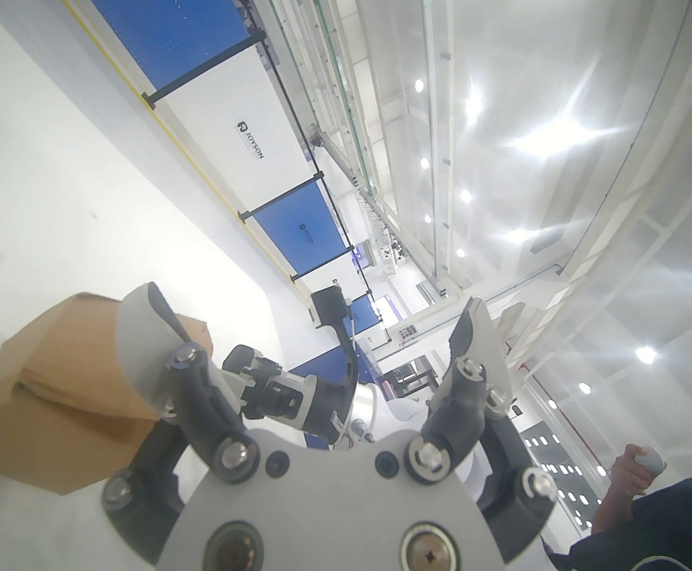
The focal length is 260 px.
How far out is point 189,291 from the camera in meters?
0.41

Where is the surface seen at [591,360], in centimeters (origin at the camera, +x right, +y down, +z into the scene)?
(534.2, 156.6, 505.8)

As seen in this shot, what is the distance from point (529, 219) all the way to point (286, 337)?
196.89 inches

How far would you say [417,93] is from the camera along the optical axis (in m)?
4.57

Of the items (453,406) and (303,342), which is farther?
(303,342)

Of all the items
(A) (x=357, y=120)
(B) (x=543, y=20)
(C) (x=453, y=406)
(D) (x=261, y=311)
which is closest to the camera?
(C) (x=453, y=406)

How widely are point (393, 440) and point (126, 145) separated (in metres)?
2.34

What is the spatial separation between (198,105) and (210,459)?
3167 mm

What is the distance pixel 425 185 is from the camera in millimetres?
5912

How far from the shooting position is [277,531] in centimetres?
4.8

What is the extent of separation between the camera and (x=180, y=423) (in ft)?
0.23

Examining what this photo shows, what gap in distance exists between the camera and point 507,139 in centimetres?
404.9

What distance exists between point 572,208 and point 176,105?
6112 millimetres

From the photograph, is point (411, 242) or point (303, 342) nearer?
point (303, 342)

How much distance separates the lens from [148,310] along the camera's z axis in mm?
90

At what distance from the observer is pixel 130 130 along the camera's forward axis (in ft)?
5.77

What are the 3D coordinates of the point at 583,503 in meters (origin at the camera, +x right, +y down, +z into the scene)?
(5.629, 4.970, 5.171)

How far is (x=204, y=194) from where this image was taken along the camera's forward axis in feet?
8.27

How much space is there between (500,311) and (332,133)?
19.725ft

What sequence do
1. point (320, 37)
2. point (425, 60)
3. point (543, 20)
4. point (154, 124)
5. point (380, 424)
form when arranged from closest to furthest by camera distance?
1. point (380, 424)
2. point (154, 124)
3. point (543, 20)
4. point (425, 60)
5. point (320, 37)

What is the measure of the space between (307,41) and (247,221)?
428.8 cm

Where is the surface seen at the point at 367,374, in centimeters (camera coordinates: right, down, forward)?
(8.2, 22.8, 65.7)

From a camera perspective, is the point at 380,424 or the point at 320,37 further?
the point at 320,37
